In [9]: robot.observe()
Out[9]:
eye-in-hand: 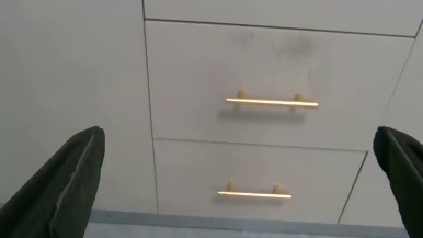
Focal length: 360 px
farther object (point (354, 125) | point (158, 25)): point (354, 125)
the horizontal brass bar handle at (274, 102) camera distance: 633 mm
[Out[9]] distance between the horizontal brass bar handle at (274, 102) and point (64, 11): 366 mm
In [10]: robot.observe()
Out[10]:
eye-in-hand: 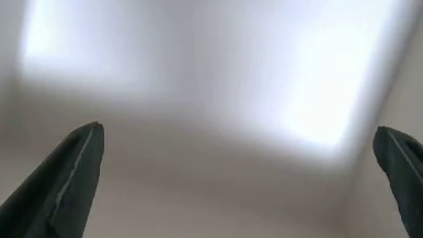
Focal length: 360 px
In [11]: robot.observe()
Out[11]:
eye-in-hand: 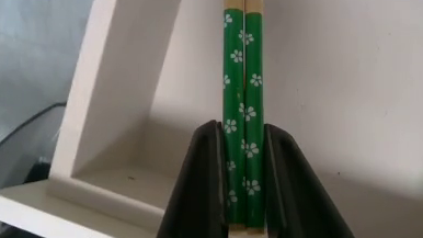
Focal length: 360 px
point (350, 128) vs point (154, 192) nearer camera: point (154, 192)
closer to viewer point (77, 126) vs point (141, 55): point (77, 126)
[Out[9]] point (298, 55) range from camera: 593 mm
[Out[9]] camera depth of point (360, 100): 647 mm
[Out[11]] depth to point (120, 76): 320 mm
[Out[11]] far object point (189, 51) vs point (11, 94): point (11, 94)
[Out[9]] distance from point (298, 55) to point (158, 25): 229 mm
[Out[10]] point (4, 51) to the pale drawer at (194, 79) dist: 153 mm
